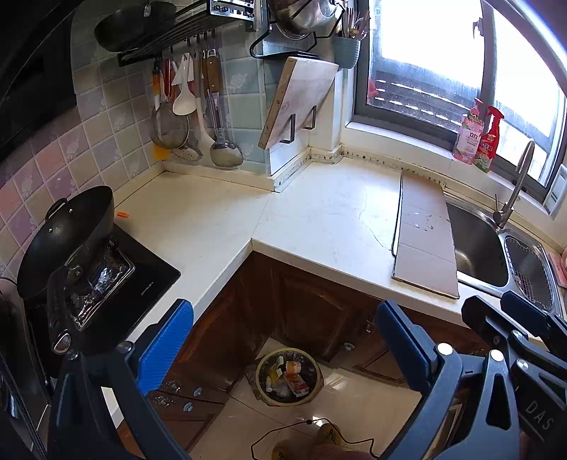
[request] Which of the round trash bin at 262,366 or the flat cardboard sheet at 423,241 is the shorter distance from the camera?
[reply] The flat cardboard sheet.
[request] Camera-to-white countertop at 318,219 range?
[reply] 52.1 centimeters.
[request] What's the depth of pixel 144,353 in this frame?
[reply] 6.4 centimeters.
[request] Work out how far the small orange scrap at 123,214 is from pixel 385,178.
[reply] 89.0 centimeters.
[request] Order the cutting board at 298,102 and pixel 321,328 by distance to the camera: which is closest?
[reply] The cutting board at 298,102.
[request] What's the z-distance of the small orange scrap at 123,214 from the camera?
[reply] 58.3 centimeters.
[request] What's the depth of pixel 305,65 in this frame?
[reply] 34.0 centimeters.
